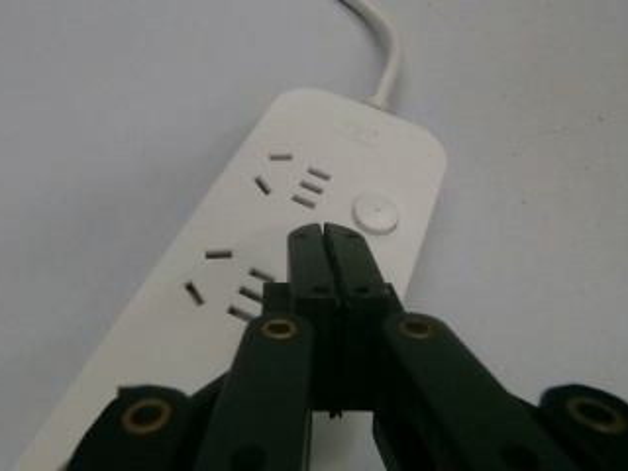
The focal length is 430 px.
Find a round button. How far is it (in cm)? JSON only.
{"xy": [375, 210], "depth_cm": 13.3}
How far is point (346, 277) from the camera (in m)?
0.083
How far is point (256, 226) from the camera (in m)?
0.129
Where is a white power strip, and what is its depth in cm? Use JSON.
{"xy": [334, 163], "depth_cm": 14.4}
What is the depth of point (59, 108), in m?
0.191
